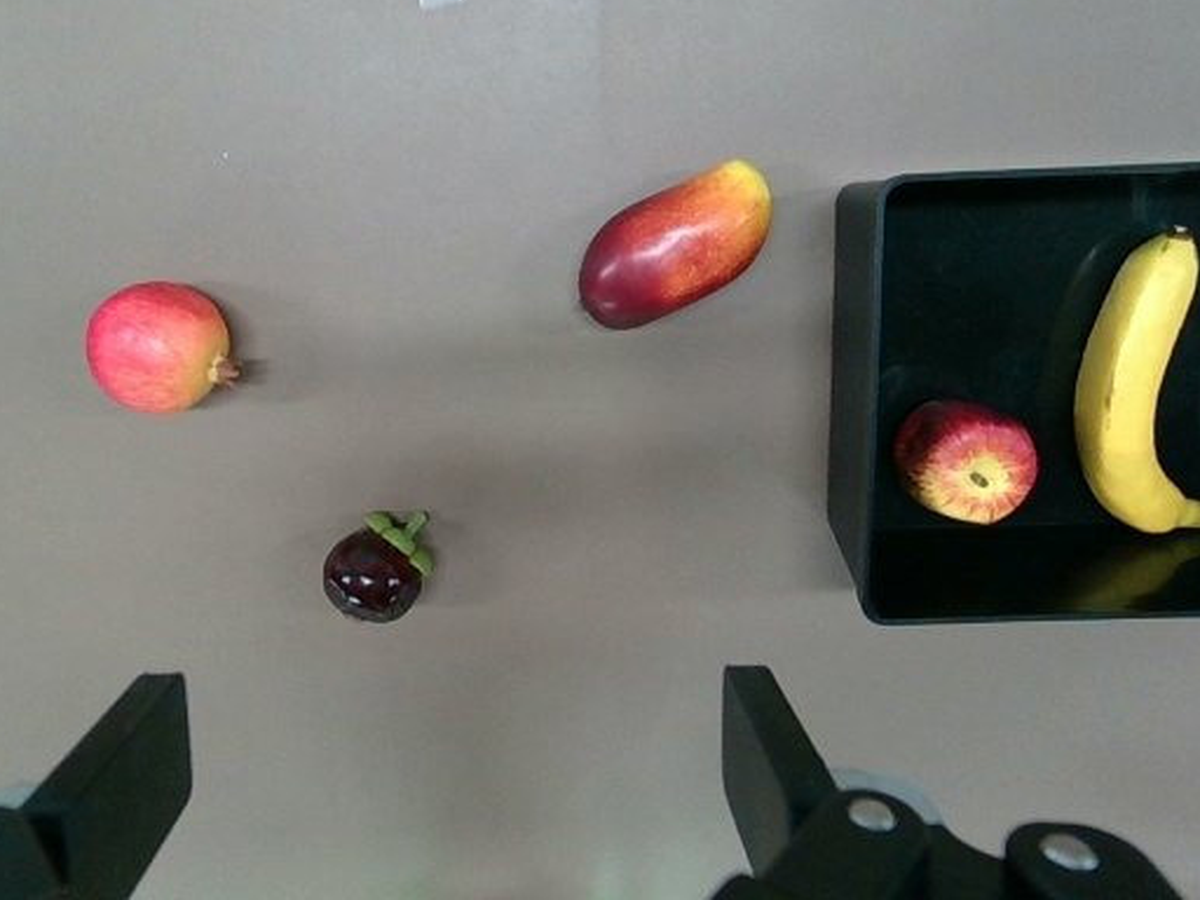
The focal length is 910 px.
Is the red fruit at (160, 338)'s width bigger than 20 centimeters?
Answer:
no
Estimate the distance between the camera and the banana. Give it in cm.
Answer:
51.8
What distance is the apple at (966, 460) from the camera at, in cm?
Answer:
50.5
